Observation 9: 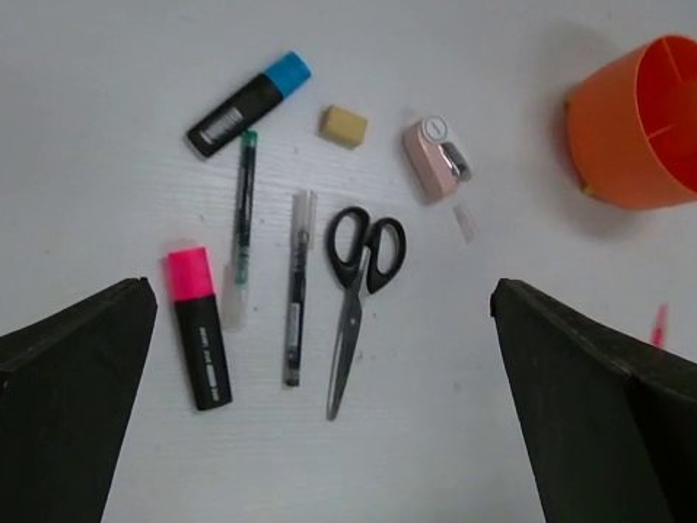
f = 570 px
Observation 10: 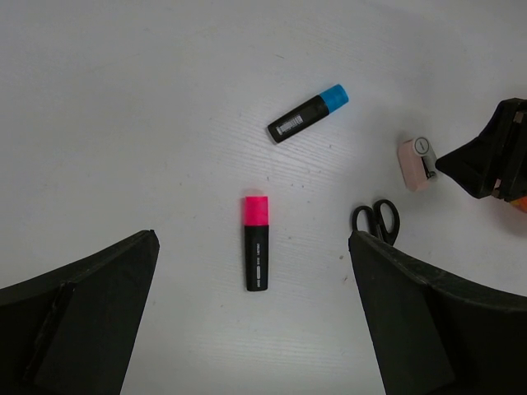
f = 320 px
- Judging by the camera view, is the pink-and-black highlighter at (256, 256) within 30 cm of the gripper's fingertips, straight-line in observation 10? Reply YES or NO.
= YES
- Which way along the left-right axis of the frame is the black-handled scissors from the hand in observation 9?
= right
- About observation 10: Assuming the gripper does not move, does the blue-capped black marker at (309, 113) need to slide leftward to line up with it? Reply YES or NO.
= YES
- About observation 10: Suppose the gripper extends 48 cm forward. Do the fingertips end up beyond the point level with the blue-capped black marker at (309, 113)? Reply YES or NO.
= YES
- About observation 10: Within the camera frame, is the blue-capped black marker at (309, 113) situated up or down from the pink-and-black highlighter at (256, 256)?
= up
